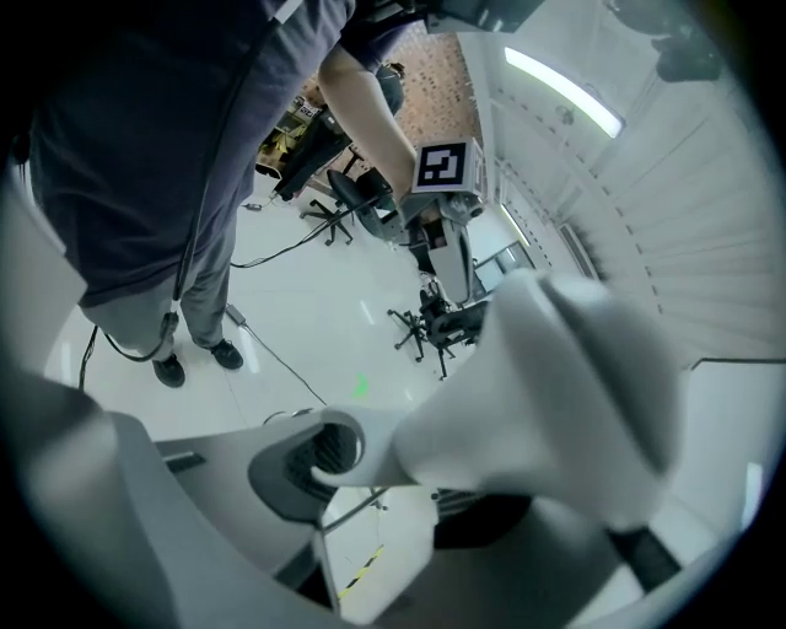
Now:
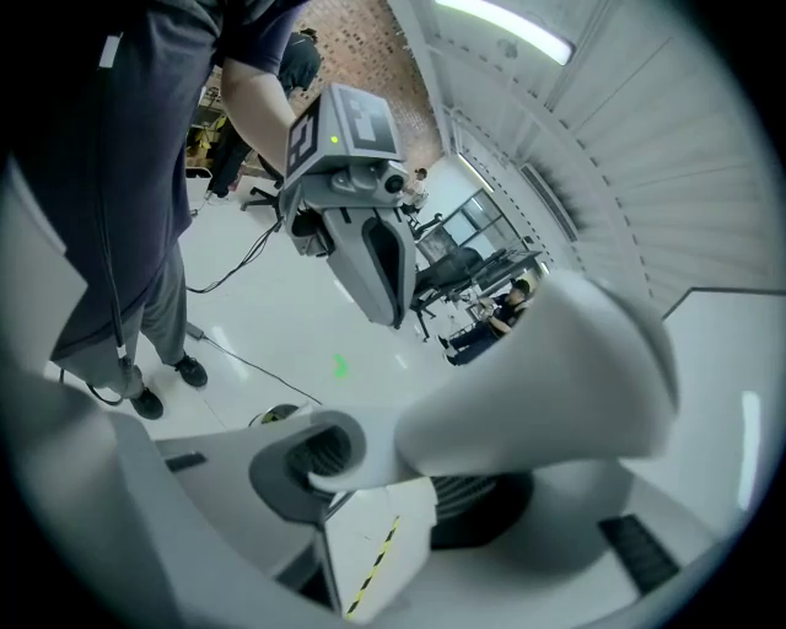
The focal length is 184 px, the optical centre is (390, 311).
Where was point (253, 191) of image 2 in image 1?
[313, 203]
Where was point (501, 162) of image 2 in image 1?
[541, 219]
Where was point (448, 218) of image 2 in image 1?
[482, 264]
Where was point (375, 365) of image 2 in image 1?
[392, 392]
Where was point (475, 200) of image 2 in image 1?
[510, 251]
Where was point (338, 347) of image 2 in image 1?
[363, 366]
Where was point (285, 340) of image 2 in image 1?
[318, 348]
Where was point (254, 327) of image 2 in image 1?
[293, 328]
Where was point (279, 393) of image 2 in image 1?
[303, 397]
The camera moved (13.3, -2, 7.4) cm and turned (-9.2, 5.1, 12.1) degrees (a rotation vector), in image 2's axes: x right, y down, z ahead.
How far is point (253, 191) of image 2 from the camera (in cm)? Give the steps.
In image 1: (313, 203)
Lens distortion: too large to triangulate
Depth by eye ≈ 144.9 cm
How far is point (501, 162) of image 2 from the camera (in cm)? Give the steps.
In image 1: (541, 219)
Lens distortion: too large to triangulate
Depth by eye ≈ 235.4 cm
